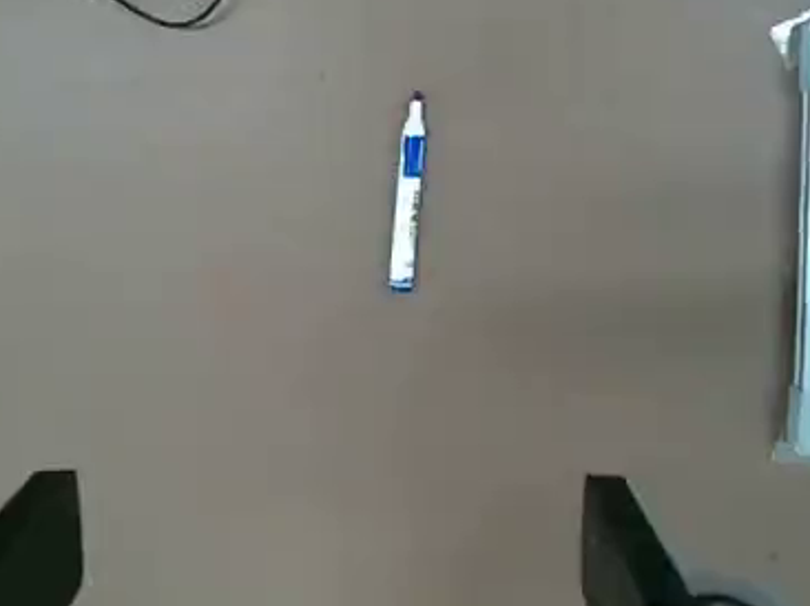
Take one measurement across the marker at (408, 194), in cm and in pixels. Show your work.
Real size: about 13.5 cm
Opposite edges: (401, 291), (417, 92)
Size in pixels = sqrt((417 - 401)^2 + (291 - 92)^2) = 200 px
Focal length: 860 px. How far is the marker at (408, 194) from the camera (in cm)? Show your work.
Distance = focal length * real size / size in pixels = 860 * 13.5 / 200 = 58.0 cm
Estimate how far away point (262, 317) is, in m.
0.61
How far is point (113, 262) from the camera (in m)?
0.61
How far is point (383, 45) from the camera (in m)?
0.58
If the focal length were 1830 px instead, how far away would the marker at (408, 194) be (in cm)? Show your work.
Distance = focal length * real size / size in pixels = 1830 * 13.5 / 200 = 123.5 cm
